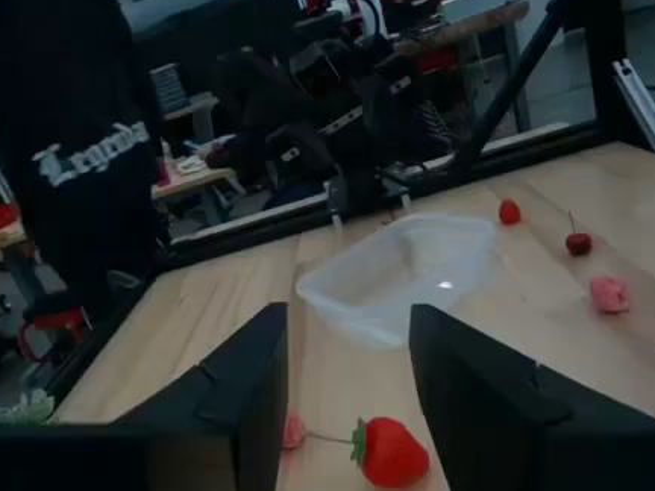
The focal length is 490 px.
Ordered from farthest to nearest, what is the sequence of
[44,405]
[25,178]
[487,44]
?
[487,44] > [25,178] > [44,405]

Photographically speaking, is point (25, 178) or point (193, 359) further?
point (25, 178)

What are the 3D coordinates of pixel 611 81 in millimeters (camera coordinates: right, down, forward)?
(390, -226, 688)

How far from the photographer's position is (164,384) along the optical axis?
483 mm

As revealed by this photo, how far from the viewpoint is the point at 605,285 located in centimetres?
38.0

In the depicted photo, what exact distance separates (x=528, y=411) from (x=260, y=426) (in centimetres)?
3.8

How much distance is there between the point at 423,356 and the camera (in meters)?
0.096

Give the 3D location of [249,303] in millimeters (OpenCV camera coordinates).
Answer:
(-96, 71, 597)

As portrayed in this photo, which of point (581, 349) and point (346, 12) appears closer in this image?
point (581, 349)

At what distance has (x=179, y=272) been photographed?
791 millimetres

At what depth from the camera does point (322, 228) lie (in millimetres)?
771

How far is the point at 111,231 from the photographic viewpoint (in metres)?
0.775

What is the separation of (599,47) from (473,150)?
210 millimetres

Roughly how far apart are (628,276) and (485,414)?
0.413 meters

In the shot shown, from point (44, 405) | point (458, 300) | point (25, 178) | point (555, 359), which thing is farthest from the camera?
point (25, 178)

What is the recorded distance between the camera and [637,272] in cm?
41.9

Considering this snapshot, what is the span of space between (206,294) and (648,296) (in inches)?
19.58

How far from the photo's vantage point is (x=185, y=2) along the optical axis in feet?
12.958

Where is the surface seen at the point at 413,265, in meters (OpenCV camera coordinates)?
(0.094, 0.023, 0.553)

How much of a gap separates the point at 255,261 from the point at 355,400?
0.385m

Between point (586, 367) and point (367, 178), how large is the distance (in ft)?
1.505

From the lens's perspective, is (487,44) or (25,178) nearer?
(25,178)

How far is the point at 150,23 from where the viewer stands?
13.138 ft
